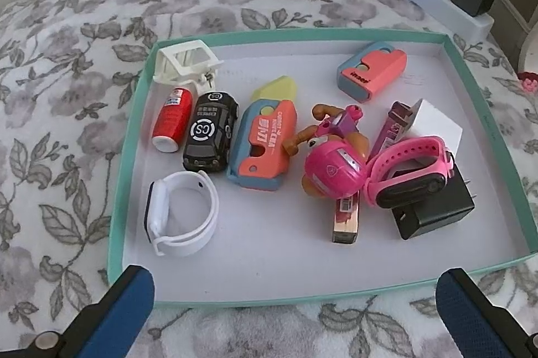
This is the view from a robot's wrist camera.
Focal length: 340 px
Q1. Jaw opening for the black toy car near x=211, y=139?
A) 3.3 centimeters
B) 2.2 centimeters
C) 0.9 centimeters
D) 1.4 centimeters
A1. A

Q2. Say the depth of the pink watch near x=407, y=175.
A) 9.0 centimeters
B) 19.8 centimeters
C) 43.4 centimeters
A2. B

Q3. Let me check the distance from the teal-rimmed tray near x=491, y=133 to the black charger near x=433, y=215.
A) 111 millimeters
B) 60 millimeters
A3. A

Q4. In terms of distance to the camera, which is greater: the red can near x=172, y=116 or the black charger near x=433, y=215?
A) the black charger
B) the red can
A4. B

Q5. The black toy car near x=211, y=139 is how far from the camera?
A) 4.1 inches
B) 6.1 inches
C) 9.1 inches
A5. C

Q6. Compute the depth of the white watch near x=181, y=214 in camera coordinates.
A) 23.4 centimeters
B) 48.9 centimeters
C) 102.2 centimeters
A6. A

